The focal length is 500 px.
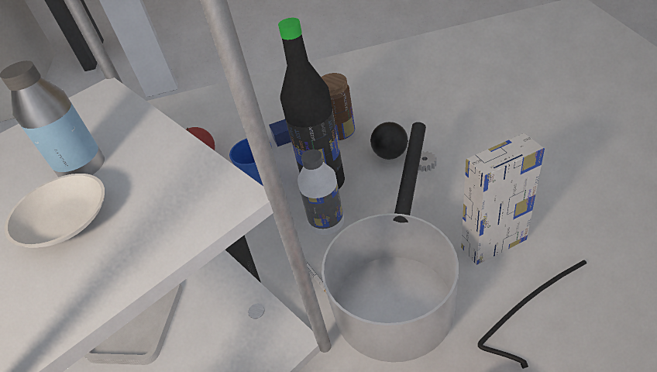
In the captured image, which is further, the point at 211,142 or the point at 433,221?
the point at 211,142

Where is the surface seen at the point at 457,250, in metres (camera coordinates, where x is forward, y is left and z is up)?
(0.735, -0.191, -0.096)

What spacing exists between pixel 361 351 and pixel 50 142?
0.431 meters

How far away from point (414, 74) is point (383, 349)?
662 mm

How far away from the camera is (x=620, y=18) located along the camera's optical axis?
2.270m

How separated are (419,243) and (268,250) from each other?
0.243 metres

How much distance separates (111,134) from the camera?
1.882ft

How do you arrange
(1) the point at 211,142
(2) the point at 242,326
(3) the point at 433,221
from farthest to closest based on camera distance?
(1) the point at 211,142, (3) the point at 433,221, (2) the point at 242,326

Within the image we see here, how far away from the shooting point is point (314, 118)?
0.747m

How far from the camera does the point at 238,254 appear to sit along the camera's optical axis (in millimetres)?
794

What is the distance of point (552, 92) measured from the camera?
3.166 feet

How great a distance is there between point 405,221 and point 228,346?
11.43 inches

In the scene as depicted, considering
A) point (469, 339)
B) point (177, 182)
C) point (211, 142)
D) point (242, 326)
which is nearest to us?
point (177, 182)

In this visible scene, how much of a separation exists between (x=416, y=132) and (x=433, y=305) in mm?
257

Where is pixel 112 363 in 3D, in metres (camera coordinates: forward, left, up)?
(0.668, 0.290, -0.238)

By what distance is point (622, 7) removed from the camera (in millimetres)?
2338

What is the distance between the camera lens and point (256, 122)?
0.392 metres

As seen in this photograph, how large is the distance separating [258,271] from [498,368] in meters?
0.364

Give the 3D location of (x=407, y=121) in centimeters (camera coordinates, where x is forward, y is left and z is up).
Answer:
(97.0, -15.4, 12.6)

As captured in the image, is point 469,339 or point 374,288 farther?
point 374,288

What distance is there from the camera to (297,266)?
521mm

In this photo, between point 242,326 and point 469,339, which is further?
point 242,326

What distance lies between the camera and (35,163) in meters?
0.556
